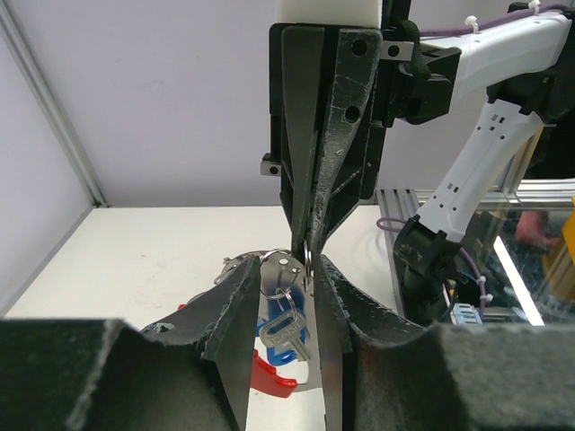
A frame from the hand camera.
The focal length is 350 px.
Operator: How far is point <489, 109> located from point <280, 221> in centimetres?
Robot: 45.5
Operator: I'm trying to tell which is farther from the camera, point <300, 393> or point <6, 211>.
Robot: point <6, 211>
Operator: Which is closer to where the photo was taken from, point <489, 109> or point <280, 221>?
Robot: point <489, 109>
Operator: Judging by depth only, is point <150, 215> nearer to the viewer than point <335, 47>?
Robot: Nope
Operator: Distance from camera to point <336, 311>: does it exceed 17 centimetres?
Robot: Nope
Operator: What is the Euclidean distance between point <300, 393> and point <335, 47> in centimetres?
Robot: 45.8
